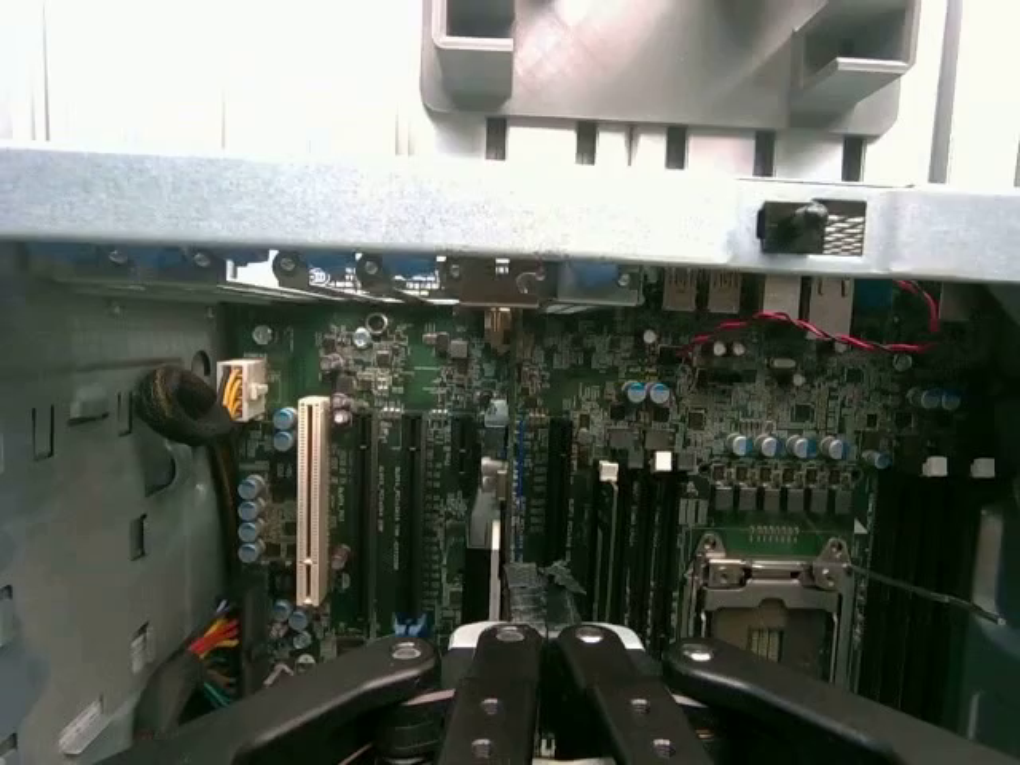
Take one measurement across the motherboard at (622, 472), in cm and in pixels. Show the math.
Real size ~ 27.5 cm
Edge pixels: (239, 463), (878, 479)
Size in pixels = sqrt((878 - 239)**2 + (479 - 463)**2) = 639 px
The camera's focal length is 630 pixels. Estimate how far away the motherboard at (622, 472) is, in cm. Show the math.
Distance = focal length * real size / size in pixels = 630 * 27.5 / 639 = 27.1 cm
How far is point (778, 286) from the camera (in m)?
0.233
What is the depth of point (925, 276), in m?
0.113
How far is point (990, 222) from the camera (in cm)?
11.2
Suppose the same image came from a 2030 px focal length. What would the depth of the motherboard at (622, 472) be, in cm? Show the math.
Distance = focal length * real size / size in pixels = 2030 * 27.5 / 639 = 87.4 cm
